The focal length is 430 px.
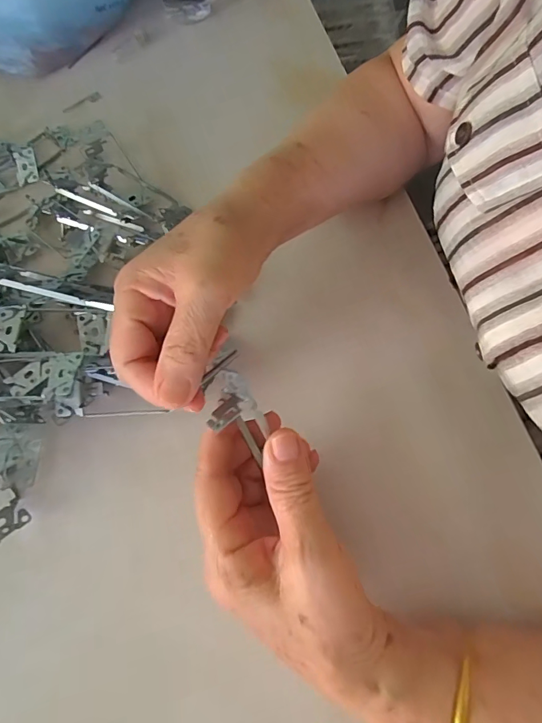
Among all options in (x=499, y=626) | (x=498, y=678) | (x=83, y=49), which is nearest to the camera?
(x=498, y=678)

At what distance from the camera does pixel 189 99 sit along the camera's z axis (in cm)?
47.1

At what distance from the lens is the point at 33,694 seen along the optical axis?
294 millimetres

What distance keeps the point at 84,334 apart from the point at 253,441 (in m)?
0.156

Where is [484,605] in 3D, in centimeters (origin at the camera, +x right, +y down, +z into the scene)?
(13.0, 14.4, 29.1)

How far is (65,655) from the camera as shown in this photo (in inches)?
11.83

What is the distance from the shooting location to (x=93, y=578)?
1.029ft

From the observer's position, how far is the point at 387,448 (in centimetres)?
33.0

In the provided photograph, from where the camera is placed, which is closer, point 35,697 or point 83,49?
point 35,697

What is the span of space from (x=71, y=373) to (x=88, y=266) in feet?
0.374

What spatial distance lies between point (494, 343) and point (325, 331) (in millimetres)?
129

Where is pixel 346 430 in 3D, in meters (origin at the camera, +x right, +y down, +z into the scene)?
(0.055, 0.047, 0.328)

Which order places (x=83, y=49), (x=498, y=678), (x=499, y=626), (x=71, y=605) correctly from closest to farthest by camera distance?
(x=498, y=678)
(x=499, y=626)
(x=71, y=605)
(x=83, y=49)

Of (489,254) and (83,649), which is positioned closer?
(489,254)

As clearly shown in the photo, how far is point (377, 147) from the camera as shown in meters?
0.315

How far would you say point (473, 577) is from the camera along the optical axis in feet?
0.983

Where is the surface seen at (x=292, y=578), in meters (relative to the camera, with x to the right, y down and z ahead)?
(0.010, 0.098, 0.218)

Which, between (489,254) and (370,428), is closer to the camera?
(489,254)

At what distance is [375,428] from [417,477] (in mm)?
43

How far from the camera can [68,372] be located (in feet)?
0.976

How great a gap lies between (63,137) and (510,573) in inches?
21.36

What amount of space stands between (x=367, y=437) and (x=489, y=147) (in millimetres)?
206

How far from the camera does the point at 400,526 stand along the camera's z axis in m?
0.314
